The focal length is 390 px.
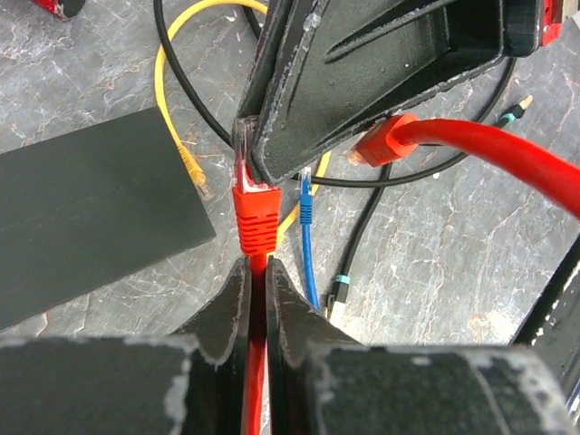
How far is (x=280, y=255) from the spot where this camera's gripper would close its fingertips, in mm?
153

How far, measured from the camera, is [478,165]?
382 millimetres

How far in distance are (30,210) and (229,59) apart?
0.19 meters

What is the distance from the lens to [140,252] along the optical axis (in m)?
0.24

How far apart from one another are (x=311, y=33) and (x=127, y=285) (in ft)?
0.72

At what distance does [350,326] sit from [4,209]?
0.822ft

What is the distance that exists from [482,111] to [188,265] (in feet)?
1.05

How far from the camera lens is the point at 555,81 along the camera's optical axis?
44.0 centimetres

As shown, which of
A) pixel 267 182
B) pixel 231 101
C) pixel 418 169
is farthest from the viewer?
pixel 418 169

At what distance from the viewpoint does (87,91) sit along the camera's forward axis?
0.28 m

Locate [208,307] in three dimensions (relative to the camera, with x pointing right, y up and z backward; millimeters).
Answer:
(-20, -22, -96)

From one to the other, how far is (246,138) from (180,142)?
0.19 m

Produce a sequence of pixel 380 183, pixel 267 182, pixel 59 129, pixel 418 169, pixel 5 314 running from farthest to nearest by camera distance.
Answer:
pixel 418 169, pixel 380 183, pixel 59 129, pixel 5 314, pixel 267 182

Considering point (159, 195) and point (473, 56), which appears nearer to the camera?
point (473, 56)

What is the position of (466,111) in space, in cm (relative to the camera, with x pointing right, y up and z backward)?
(17.0, 10.2, -39.0)

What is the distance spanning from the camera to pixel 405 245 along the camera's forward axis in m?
0.34

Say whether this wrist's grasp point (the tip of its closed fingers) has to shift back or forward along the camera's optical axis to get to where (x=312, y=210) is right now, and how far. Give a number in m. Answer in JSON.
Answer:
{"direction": "forward", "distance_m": 0.144}

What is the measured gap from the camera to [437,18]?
120 mm

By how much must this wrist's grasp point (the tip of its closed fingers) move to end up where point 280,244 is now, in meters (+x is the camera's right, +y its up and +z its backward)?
(0.004, -0.002, -0.154)

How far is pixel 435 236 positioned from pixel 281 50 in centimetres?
28.7

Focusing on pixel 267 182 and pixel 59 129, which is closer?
pixel 267 182

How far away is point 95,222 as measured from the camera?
0.24 m

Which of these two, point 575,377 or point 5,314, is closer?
point 5,314

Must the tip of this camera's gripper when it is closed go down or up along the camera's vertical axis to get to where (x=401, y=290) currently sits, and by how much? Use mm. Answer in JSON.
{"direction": "down", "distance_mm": 41}

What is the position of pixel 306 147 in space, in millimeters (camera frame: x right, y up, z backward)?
(5, 20, -114)

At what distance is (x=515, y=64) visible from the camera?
1.397 ft

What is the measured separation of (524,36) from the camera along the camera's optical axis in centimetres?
11.2
